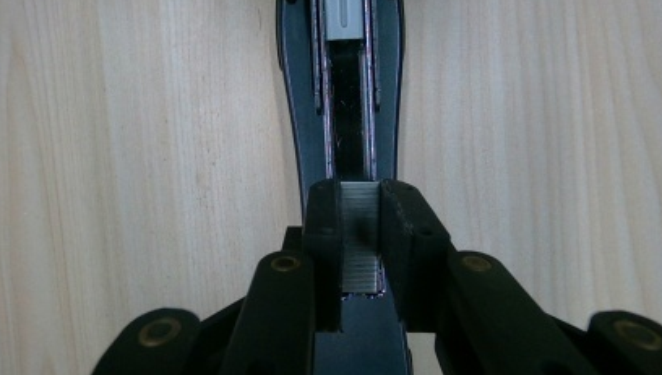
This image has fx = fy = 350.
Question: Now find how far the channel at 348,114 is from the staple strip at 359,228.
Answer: I get 41 mm.

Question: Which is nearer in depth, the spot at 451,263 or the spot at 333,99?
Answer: The spot at 451,263 is nearer.

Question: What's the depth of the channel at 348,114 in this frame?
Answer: Depth: 124 mm.

